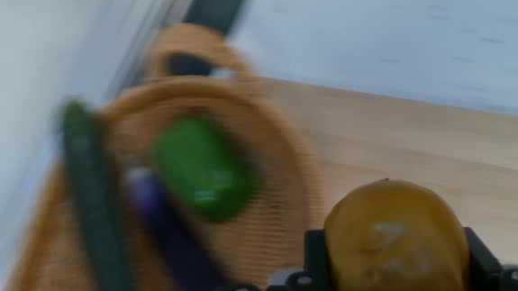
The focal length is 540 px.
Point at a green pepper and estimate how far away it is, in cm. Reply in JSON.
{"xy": [201, 167], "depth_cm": 43.4}
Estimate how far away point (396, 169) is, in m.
0.467
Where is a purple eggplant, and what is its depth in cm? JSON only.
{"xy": [171, 236], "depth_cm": 47.8}
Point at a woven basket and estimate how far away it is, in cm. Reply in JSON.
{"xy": [270, 140], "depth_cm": 45.7}
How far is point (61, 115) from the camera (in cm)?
44.7
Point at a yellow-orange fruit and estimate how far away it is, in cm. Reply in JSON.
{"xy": [399, 258], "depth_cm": 14.5}
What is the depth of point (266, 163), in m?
0.468
